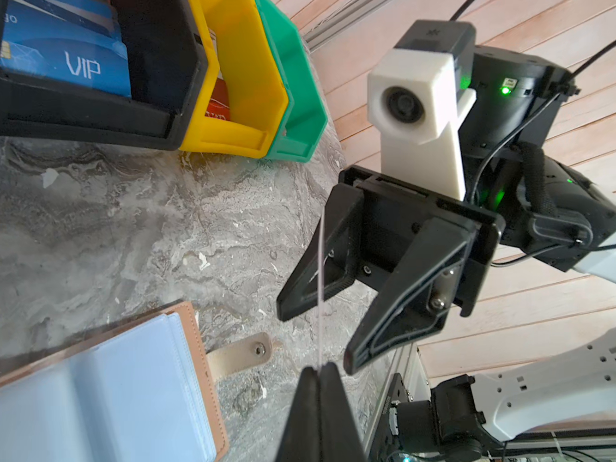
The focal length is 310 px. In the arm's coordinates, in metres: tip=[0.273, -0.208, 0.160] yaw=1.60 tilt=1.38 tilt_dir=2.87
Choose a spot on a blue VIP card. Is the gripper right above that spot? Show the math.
Blue VIP card: at (76, 62)
Where the gripper would land: (74, 435)
Error right in the image ≈ -0.095 m
Error up in the image ≈ 0.174 m
Image right, in the arm's axes = (cos(yaw), sin(yaw)) = (cos(1.60), sin(1.60)) = (-0.029, 1.000)
Image up, in the arm's axes = (-sin(yaw), cos(yaw)) = (-1.000, -0.029)
Move = error right · image right + error up · image up = -0.095 · (-0.029, 1.000) + 0.174 · (-1.000, -0.029) = (-0.171, -0.100) m
Target = tip + move = (0.273, -0.208) + (-0.171, -0.100) = (0.102, -0.308) m
Distance to move = √((-0.171)² + (-0.100)²) = 0.198 m
Lined up (within 0.02 m)? 0.198 ≥ 0.02, so no
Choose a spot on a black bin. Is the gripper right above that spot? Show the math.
Black bin: at (76, 122)
Where the gripper would land: (74, 435)
Error right in the image ≈ -0.076 m
Error up in the image ≈ 0.125 m
Image right, in the arm's axes = (cos(yaw), sin(yaw)) = (cos(1.60), sin(1.60)) = (-0.029, 1.000)
Image up, in the arm's axes = (-sin(yaw), cos(yaw)) = (-1.000, -0.029)
Move = error right · image right + error up · image up = -0.076 · (-0.029, 1.000) + 0.125 · (-1.000, -0.029) = (-0.123, -0.080) m
Target = tip + move = (0.273, -0.208) + (-0.123, -0.080) = (0.150, -0.288) m
Distance to move = √((-0.123)² + (-0.080)²) = 0.147 m
Lined up (within 0.02 m)? 0.147 ≥ 0.02, so no
